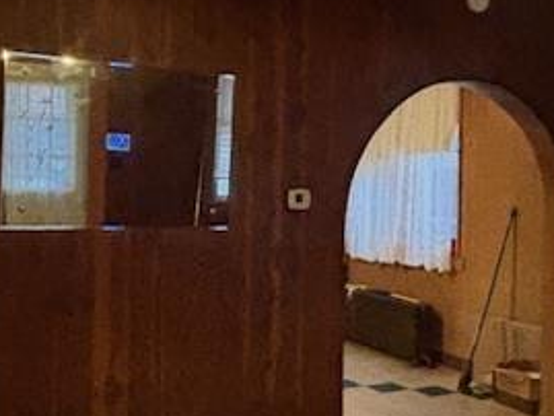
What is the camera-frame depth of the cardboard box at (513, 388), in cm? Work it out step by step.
Opposite edges: (525, 360), (525, 413)
True span across the view ≈ 32.0 cm
Span in the image = 413 - 360 = 53 px
Focal length ≈ 800 px
Distance from the camera = focal length · true span / span in the image = 800 · 32.0 / 53 = 483.0 cm
